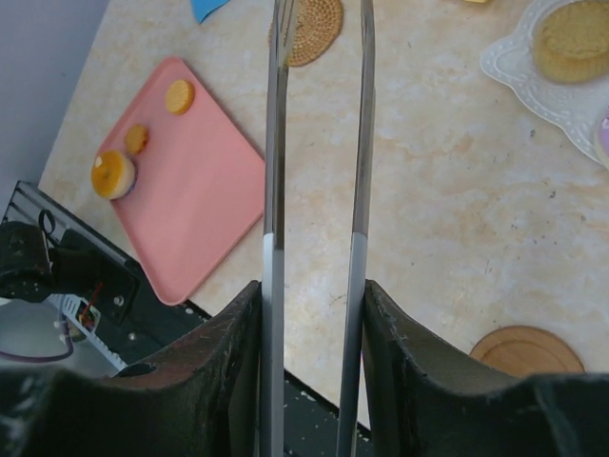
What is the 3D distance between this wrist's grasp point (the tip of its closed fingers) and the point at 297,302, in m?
0.30

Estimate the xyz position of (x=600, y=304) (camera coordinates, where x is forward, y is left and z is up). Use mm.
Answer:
(299, -227, -58)

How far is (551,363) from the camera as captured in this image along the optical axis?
1.003ft

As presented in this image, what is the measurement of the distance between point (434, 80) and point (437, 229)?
0.15 metres

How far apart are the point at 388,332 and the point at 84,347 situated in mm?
628

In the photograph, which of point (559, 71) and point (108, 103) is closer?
point (559, 71)

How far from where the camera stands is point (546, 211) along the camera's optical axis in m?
0.33

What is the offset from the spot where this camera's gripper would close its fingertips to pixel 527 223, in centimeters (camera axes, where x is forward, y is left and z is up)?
(18.6, -18.3, 2.6)

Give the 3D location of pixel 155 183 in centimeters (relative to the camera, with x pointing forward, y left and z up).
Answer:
(58.2, 20.6, 6.3)

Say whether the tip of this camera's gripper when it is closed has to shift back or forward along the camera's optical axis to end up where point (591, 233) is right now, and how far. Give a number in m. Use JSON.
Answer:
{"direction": "forward", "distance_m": 0.161}

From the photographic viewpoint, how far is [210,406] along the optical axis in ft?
0.21

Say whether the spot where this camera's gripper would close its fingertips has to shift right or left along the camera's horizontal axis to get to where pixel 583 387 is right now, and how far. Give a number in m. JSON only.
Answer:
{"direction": "right", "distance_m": 0.019}

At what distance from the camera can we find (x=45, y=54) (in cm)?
74.2

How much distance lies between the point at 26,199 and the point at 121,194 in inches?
11.60

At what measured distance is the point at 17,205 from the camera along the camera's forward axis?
2.536ft

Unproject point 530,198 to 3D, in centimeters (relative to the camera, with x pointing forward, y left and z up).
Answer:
(33.6, -19.1, 2.5)

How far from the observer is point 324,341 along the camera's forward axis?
1.363 ft

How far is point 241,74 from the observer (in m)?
0.53

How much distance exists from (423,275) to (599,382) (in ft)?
1.16

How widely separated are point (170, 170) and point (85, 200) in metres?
0.20

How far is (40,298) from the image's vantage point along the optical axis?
0.54 meters

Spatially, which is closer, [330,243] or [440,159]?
[440,159]

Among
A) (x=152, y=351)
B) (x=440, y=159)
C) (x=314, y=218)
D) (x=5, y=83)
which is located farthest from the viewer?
(x=5, y=83)

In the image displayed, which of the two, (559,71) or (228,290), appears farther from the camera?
(228,290)

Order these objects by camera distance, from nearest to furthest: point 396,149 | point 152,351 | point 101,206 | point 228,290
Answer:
point 396,149, point 228,290, point 152,351, point 101,206

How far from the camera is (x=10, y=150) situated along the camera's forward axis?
2.490ft

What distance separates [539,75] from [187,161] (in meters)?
0.42
